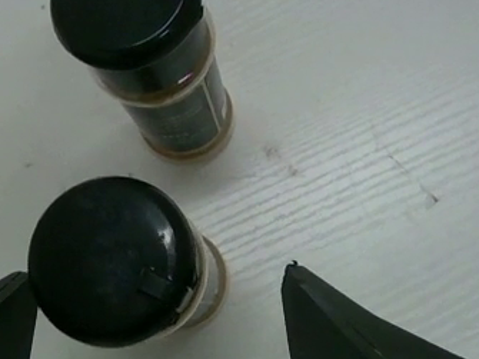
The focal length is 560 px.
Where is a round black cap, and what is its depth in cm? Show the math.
Location: (112, 251)
Opposite edges: (36, 299), (187, 224)
Size in pixels = √((187 − 36)² + (299 − 224)²) = 169 px
Physical size ≈ 4.0 cm
Depth = focal length × physical size / size in pixels = 560 × 4.0 / 169 = 13.3 cm
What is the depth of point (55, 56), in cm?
26.3
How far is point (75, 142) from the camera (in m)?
0.253
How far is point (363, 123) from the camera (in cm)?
23.2
